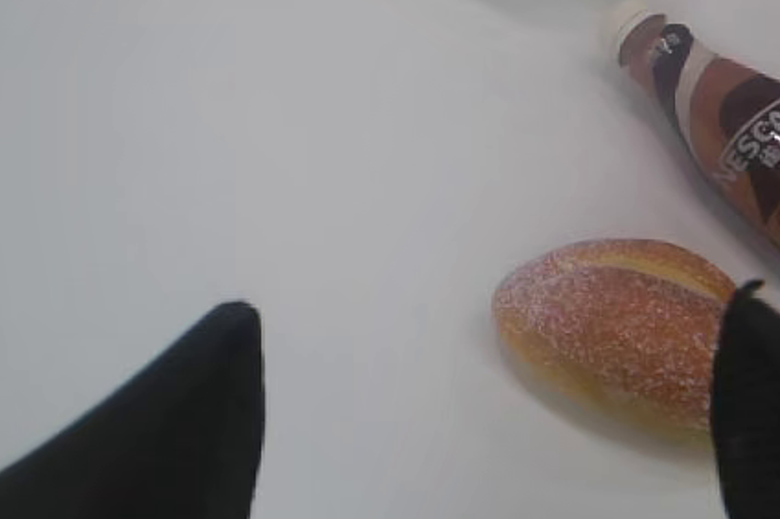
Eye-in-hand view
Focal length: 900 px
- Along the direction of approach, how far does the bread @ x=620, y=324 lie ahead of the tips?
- 16.9 centimeters
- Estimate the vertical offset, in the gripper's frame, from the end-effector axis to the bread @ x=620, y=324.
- 10.5 centimeters down
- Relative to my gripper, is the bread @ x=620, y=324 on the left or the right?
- Right
